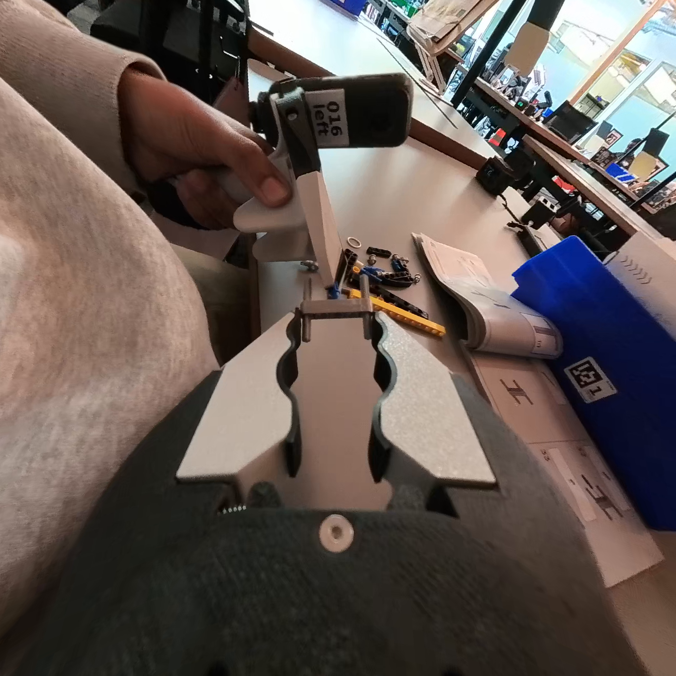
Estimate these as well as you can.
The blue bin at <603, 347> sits 28 cm from the camera.
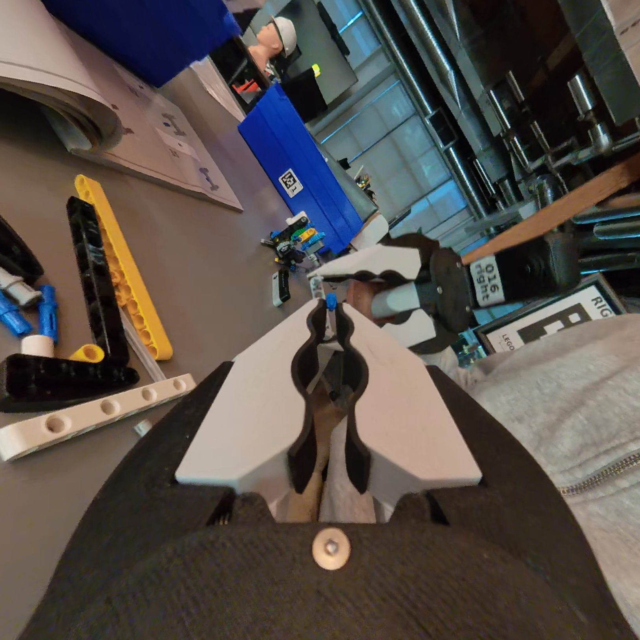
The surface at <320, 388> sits 30 cm from the camera.
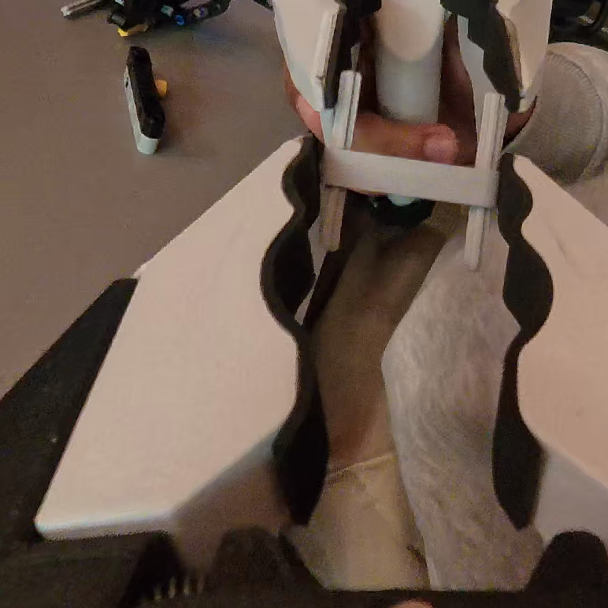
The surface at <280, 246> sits 10 cm from the camera.
